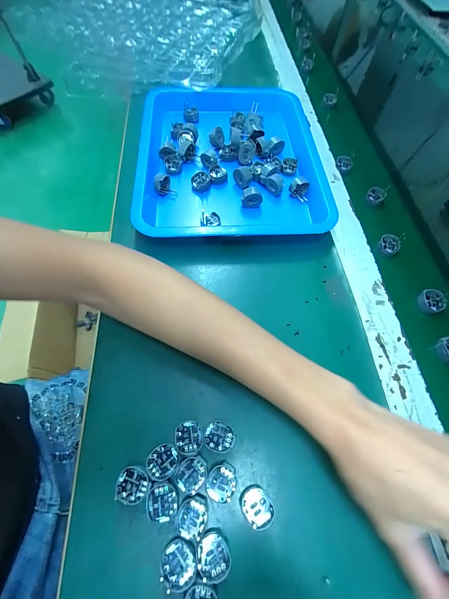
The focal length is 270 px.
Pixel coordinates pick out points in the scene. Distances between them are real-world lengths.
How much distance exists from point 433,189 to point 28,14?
1.279m

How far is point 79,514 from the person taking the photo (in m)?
0.224

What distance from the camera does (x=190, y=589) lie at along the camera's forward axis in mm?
197

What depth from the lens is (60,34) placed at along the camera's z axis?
20.38 inches

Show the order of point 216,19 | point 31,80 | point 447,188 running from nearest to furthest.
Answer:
point 216,19 < point 447,188 < point 31,80

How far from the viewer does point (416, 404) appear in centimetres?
27.1

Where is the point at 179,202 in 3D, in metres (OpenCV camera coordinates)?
(-0.066, -0.142, 0.397)

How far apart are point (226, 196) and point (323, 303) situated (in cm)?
20.7

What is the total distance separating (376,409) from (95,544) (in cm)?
24.9

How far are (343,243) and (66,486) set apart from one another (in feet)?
1.755

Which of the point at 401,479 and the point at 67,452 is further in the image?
the point at 67,452

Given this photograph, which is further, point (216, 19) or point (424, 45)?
point (424, 45)

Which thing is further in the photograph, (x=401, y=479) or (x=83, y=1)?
(x=83, y=1)

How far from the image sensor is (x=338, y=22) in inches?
46.26

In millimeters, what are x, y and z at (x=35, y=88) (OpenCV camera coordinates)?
(-1228, -1372, 1754)

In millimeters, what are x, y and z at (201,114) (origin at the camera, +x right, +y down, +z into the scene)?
(-42, -338, 493)

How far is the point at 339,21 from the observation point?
1.170 meters

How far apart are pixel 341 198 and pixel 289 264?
0.159 metres

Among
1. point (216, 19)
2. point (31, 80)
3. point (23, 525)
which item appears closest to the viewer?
point (23, 525)

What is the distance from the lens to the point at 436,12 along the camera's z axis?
728mm

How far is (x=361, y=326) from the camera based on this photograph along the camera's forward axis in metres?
0.303

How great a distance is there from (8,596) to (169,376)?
346mm

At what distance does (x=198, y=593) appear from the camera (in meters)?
0.197
